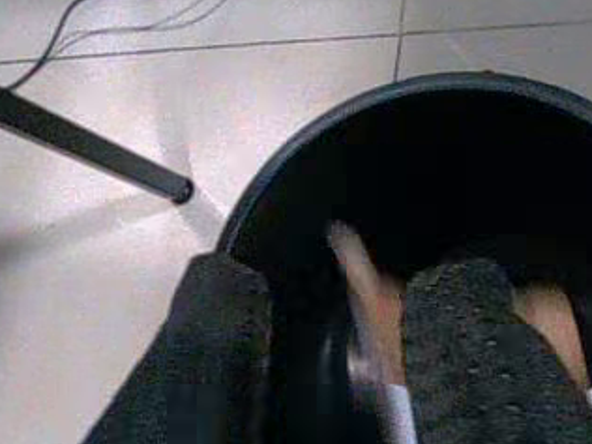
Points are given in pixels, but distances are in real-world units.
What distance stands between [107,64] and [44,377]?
0.35 m

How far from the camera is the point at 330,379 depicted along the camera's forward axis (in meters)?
0.55

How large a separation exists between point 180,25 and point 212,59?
0.207ft

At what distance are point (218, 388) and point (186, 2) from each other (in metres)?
0.81

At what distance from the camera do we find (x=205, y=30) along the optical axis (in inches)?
31.80

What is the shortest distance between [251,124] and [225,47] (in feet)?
0.32

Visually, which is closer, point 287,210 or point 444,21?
point 287,210

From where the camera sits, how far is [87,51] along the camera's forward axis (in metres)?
0.87

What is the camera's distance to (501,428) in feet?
0.21

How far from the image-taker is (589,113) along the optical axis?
366mm

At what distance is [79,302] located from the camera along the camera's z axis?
0.80m

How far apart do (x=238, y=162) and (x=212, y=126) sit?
0.05 meters

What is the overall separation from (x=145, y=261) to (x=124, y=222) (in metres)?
0.05

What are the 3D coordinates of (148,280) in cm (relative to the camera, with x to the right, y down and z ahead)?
(-15.0, 6.0, 76.7)

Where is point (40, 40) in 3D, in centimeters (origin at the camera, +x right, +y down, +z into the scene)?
(-30.8, -21.9, 90.0)

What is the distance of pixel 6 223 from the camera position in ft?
2.82

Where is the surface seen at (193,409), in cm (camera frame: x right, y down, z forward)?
(-0.9, 1.7, 6.6)

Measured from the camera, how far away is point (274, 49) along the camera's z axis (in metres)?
0.77

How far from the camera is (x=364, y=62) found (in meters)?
0.72
